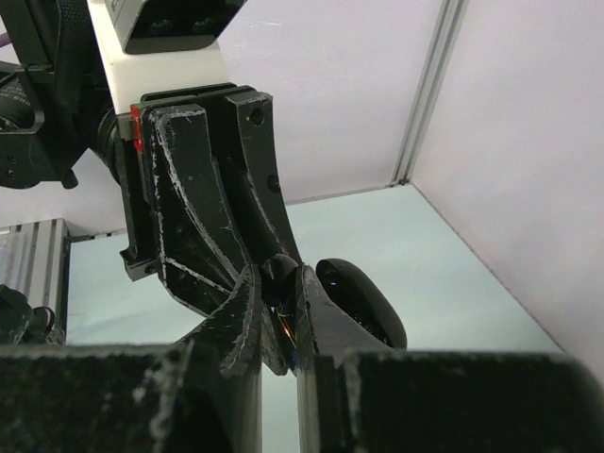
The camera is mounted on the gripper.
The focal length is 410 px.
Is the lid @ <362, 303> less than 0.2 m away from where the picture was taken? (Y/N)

Y

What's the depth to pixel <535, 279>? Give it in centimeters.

I'd say 67.2 cm.

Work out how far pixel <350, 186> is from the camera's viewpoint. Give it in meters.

That's 0.950 m.

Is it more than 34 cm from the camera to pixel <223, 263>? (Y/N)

N

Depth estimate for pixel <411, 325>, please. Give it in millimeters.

Close to 644 mm.

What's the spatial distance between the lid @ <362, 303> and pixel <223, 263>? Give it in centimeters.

Best guess: 6.2 cm.

